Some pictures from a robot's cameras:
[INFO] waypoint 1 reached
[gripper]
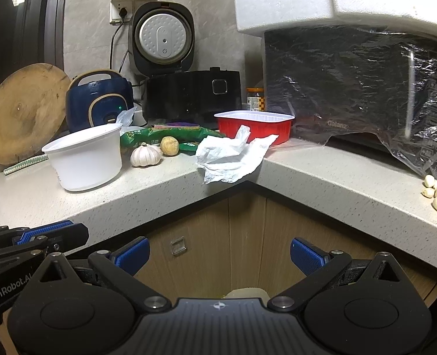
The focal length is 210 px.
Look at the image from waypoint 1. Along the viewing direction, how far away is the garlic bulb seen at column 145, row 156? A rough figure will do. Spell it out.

thirty-five centimetres

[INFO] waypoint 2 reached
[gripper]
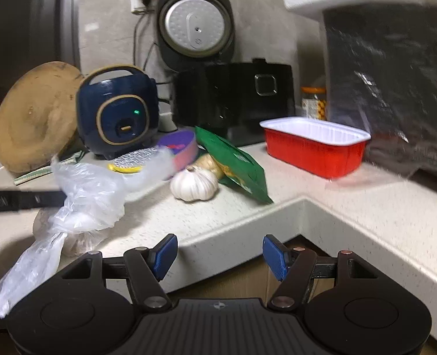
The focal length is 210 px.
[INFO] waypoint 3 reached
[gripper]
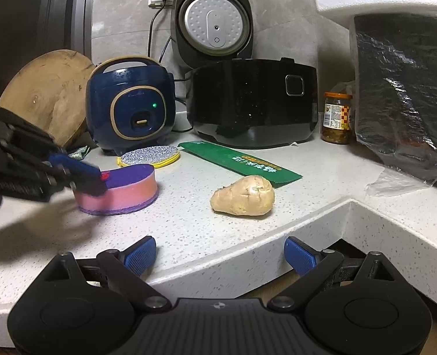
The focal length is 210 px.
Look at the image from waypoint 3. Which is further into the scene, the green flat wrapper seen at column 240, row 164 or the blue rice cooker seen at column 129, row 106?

the blue rice cooker

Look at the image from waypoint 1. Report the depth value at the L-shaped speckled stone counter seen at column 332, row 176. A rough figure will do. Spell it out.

twenty-nine centimetres

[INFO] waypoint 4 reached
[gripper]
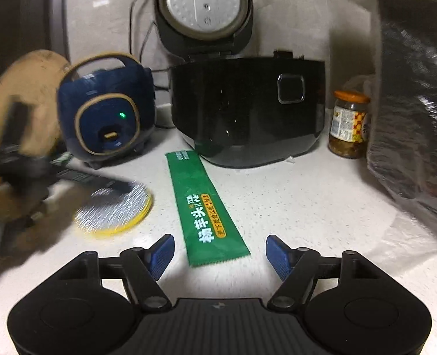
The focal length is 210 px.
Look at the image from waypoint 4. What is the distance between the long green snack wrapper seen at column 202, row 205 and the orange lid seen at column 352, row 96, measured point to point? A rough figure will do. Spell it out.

thirty centimetres

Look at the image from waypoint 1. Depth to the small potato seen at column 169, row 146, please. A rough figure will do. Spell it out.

thirty-nine centimetres

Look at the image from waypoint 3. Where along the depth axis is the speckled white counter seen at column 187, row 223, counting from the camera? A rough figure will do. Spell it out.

nineteen centimetres

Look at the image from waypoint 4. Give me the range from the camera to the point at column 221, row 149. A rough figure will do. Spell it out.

thirty-two centimetres

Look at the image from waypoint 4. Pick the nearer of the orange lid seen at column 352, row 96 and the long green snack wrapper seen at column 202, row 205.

the long green snack wrapper

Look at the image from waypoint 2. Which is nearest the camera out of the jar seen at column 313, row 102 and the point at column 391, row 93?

the point at column 391, row 93

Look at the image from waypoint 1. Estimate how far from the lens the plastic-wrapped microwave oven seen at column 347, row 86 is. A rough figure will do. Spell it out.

thirty-three centimetres

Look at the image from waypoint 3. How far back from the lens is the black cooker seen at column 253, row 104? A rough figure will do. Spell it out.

thirty-six centimetres

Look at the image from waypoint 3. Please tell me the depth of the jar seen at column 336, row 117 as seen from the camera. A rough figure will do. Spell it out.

forty-one centimetres

